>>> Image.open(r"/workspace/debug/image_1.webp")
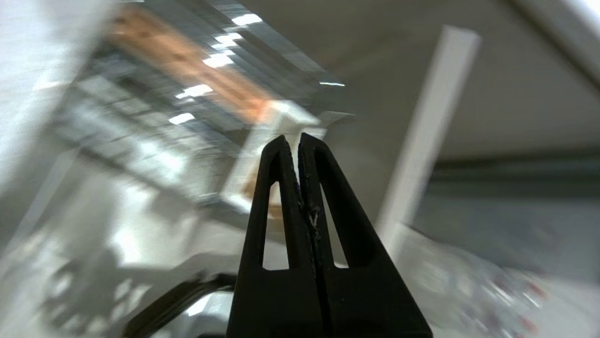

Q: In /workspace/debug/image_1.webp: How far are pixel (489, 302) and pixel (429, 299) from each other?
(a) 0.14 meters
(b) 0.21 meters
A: b
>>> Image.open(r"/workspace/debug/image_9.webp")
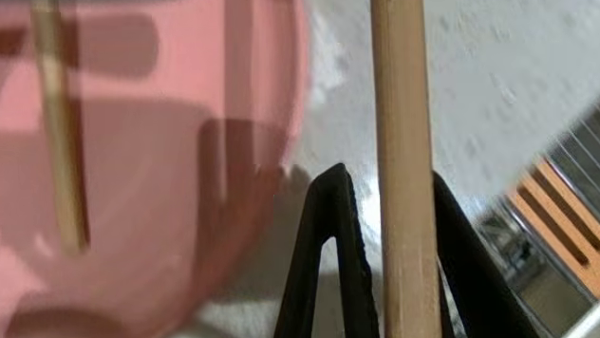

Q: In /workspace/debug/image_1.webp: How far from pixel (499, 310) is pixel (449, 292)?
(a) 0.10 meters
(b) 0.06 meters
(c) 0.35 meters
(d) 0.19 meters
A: d
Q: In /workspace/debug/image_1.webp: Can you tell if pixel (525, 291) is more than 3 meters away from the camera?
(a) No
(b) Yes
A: a
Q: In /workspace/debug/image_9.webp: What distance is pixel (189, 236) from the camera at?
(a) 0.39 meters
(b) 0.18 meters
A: b
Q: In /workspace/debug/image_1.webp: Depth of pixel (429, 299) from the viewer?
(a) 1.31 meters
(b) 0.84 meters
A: a
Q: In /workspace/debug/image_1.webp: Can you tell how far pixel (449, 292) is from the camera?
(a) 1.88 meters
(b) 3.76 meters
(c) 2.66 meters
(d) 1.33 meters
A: d
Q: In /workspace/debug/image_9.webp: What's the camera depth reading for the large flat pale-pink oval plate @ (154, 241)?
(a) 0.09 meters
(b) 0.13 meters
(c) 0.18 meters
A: c
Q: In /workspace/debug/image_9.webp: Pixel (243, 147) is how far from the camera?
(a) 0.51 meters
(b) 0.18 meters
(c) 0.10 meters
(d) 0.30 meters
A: b
